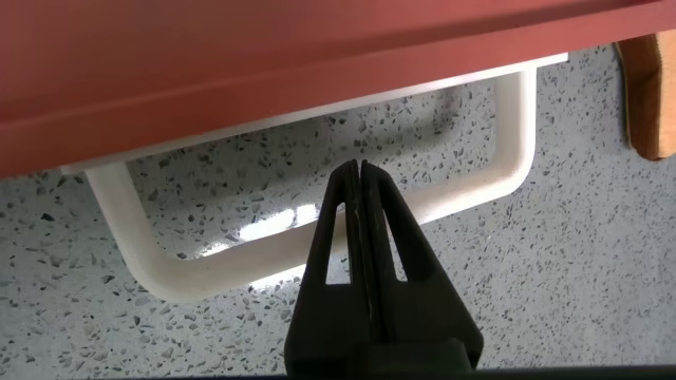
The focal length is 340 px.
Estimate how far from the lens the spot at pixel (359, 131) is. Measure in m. Around 0.155 meters.
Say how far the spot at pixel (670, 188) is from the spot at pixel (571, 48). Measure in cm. I'd say 25.1 centimeters.
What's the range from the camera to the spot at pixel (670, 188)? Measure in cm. Roughly 24.9 centimeters from the viewpoint.
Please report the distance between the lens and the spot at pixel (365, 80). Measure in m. Its depth is about 0.071 meters.
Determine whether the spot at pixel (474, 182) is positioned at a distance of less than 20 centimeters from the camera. Yes
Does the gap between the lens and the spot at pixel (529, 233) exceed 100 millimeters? Yes
